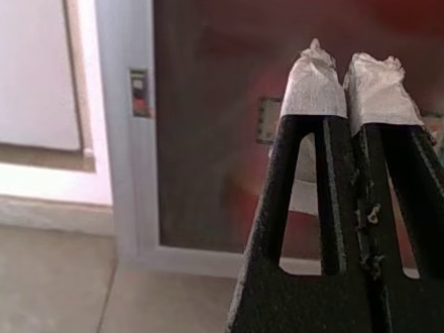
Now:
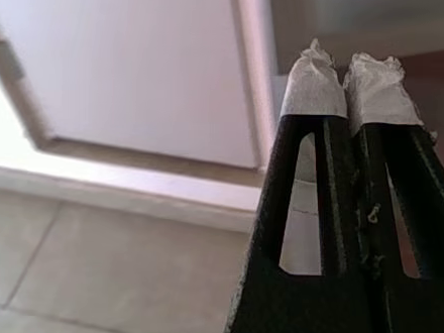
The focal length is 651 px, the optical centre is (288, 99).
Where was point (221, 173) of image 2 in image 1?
[39, 158]
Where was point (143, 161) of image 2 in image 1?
out of view
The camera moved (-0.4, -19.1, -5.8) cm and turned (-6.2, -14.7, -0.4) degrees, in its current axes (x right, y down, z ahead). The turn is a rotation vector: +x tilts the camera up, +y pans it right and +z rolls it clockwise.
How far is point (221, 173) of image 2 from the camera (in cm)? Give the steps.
In image 1: (39, 158)
Lens distortion: small
Without the rotation = (39, 158) rotated by (6.2, 14.7, 0.4) degrees = (217, 85)
Disparity in y = 85 − 173 = -88 px
Pixels from centre = 85 − 99 = -14 px
Depth = (focal length × move down − pixels from centre × move ahead) / disparity = (651 × (-19.1) − (-14) × (-5.8)) / (-88) = (-12434.1 − 81.2) / (-88) = -12515.3 / (-88) = 142.2 cm
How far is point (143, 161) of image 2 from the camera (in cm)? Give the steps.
In image 1: out of view, so can't triangulate
Depth ≈ 145.3 cm
